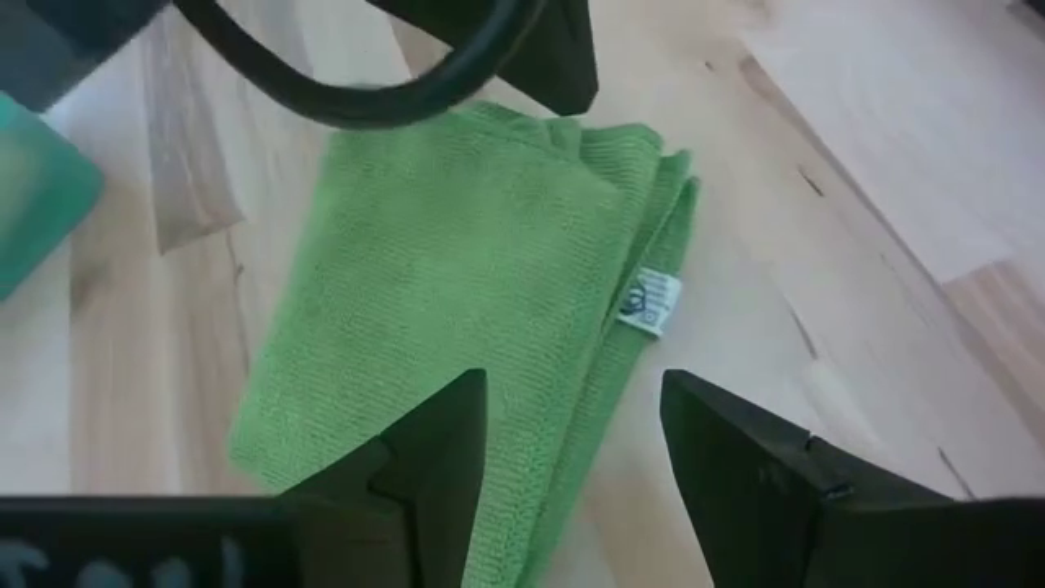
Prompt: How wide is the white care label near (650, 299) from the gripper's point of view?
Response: Around 16 mm across.

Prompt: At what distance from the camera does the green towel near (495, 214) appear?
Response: It's about 170 mm away.

